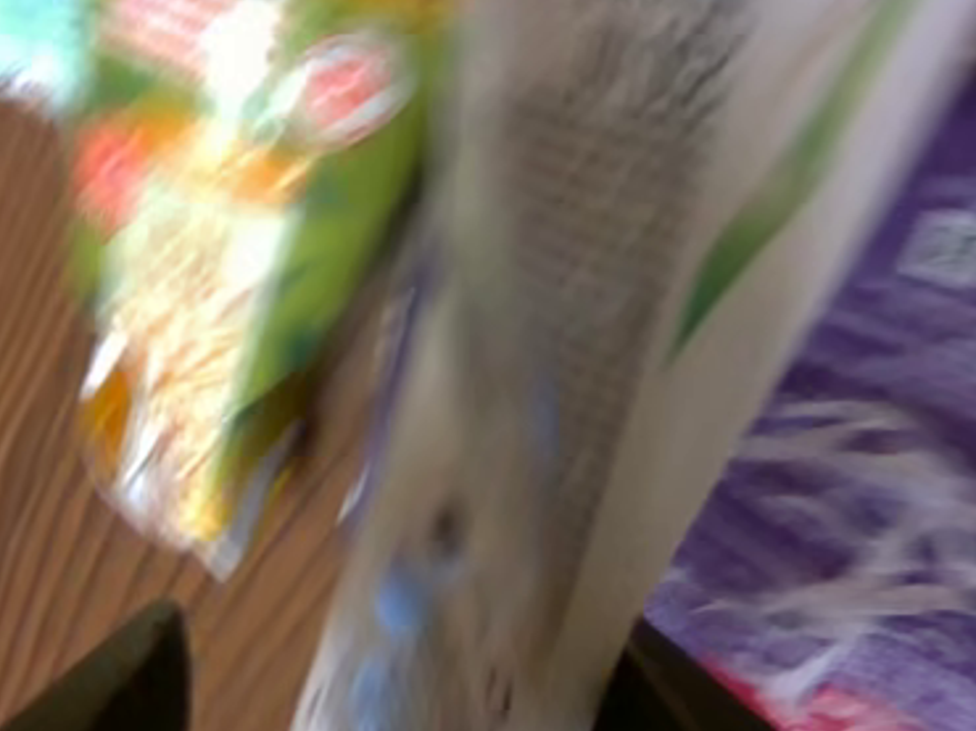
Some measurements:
Is the packet located at (950, 581) further left than the gripper is? Answer in JSON. -> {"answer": false}
Determine the axial distance between the fingertips and the packet located at (950, 581). [mm] Answer in JSON. -> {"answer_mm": 18}
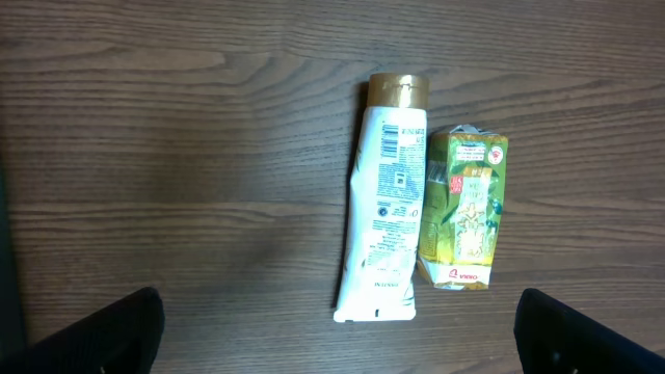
Is the tube located at (375, 299) further left than the gripper is? Answer in JSON. -> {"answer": false}
Determine the axial distance between the fingertips and the packet located at (462, 209). [mm] Answer in JSON. -> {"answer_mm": 155}
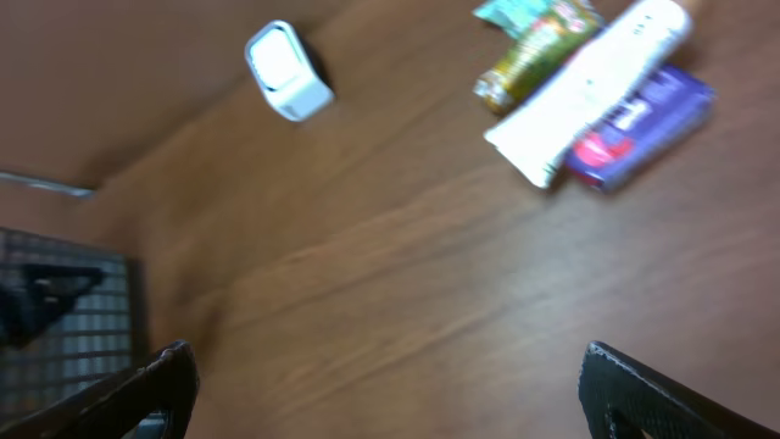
Is the packet located at (664, 111) further left than the gripper is? Answer in JSON. -> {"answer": false}
Determine the axial distance between the fingertips and the packet located at (664, 111). [mm] Answer in JSON. -> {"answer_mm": 293}
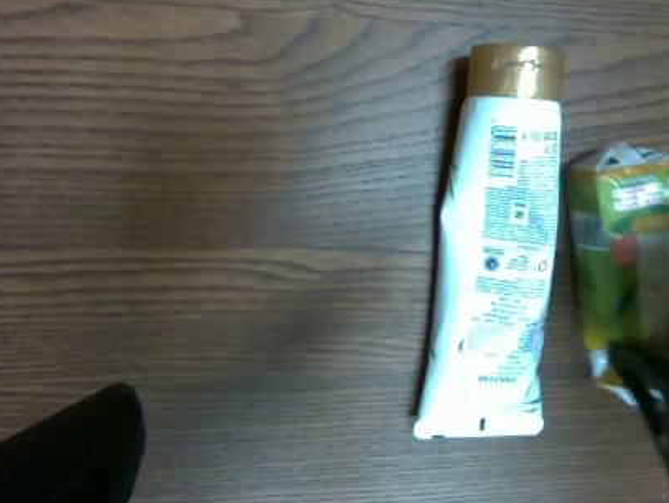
Is the tube located at (480, 403) further left than the gripper is? Answer in JSON. -> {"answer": false}
Determine the axial distance between the fingertips and the tube located at (480, 403). [mm] Answer in JSON. -> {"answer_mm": 145}
